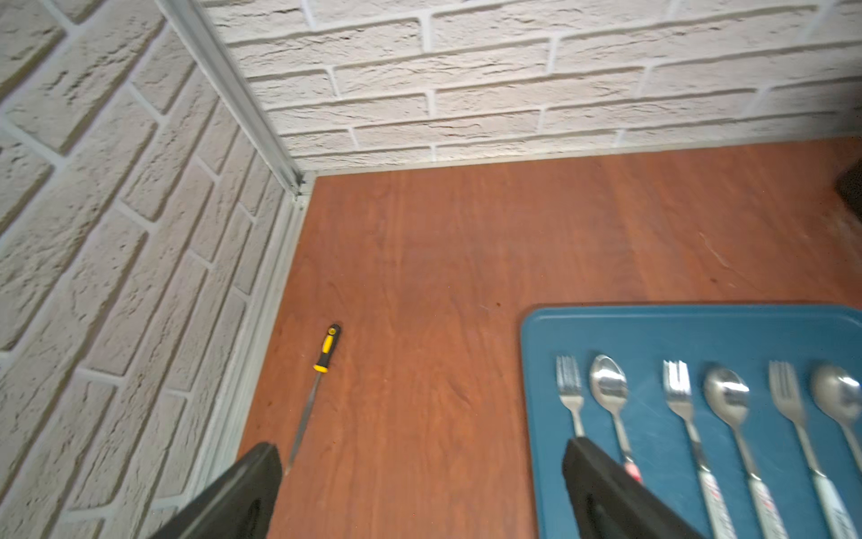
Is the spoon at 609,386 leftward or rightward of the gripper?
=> right
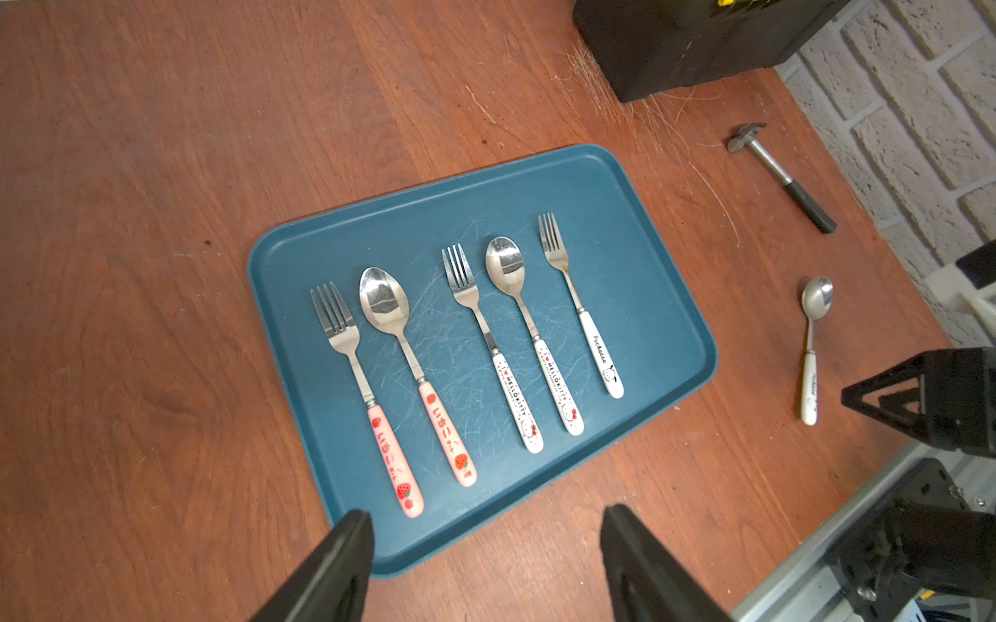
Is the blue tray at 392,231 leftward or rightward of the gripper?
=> left
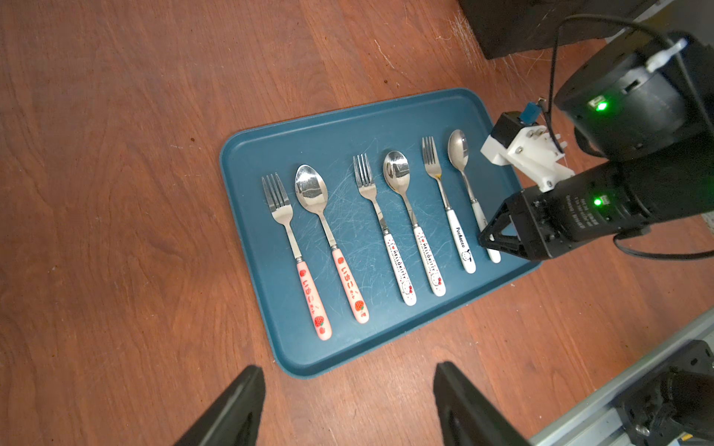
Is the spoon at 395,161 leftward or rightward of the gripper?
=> right
